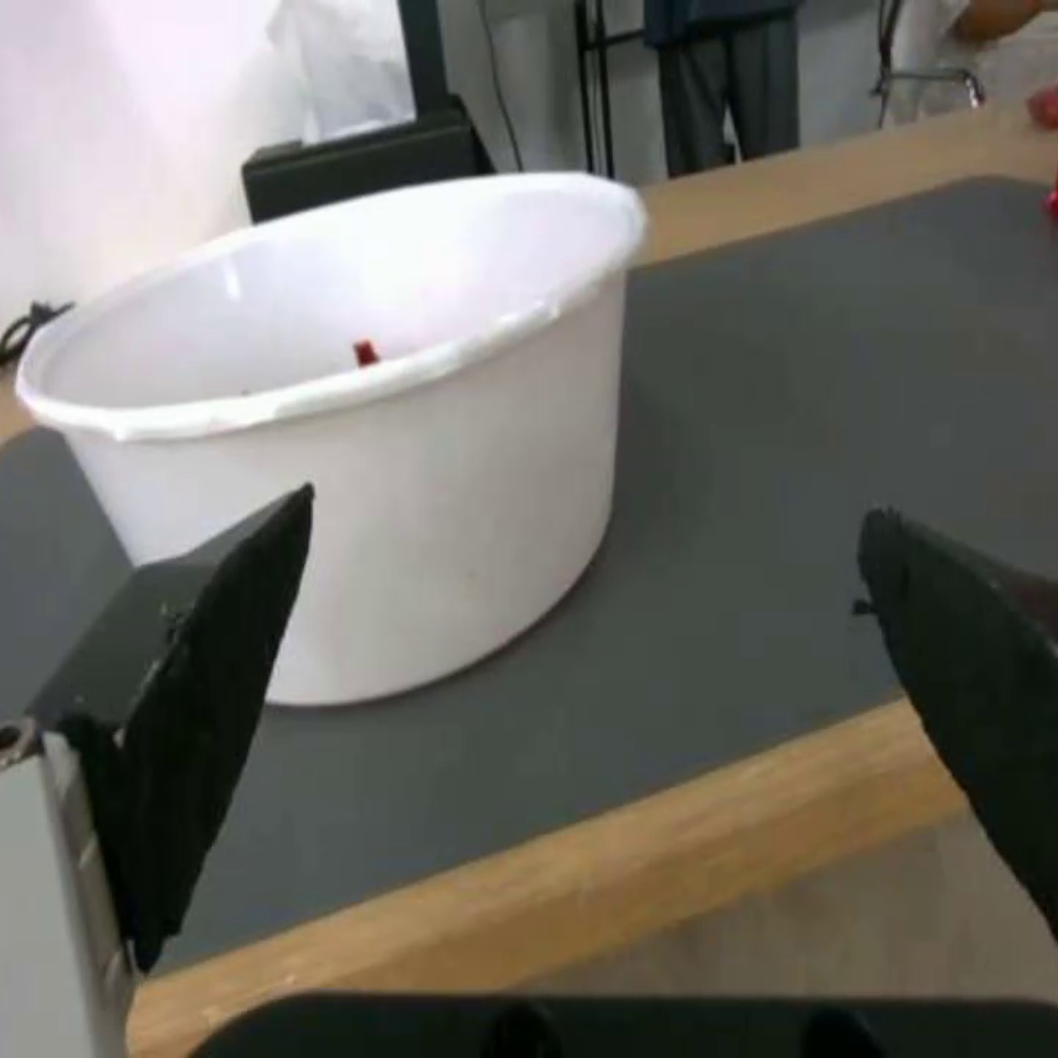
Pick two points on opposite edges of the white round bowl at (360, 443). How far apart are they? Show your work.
Actual span ~ 16.8 cm
Opposite edges: (128, 554), (622, 319)
Apparent span = sqrt((622 - 128)**2 + (554 - 319)**2) = 547 px
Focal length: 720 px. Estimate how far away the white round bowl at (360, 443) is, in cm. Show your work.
Distance = focal length * actual span / apparent span = 720 * 16.8 / 547 = 22.1 cm
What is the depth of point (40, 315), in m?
0.680
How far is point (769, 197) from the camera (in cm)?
65.8
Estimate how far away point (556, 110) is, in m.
2.869
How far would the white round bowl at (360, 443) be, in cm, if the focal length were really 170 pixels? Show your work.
Distance = focal length * actual span / apparent span = 170 * 16.8 / 547 = 5.2 cm
